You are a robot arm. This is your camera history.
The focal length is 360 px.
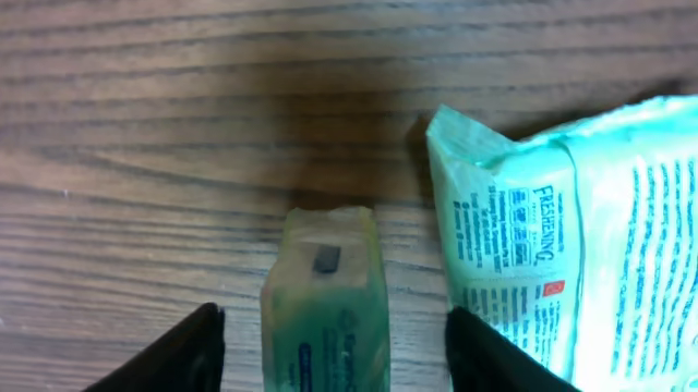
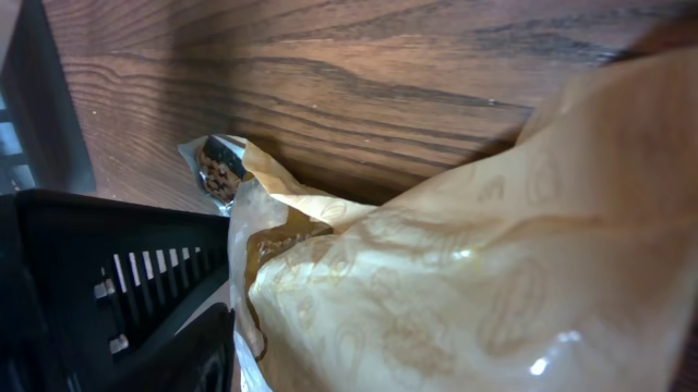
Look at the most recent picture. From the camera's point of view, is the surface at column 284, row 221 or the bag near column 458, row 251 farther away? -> the surface at column 284, row 221
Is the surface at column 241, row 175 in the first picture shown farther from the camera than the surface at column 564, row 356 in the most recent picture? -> yes
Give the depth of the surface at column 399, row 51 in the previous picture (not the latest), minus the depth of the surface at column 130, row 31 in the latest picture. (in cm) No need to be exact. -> -10 cm
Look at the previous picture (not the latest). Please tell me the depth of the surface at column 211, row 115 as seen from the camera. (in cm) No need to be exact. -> 11 cm
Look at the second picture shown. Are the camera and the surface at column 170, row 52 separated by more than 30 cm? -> no
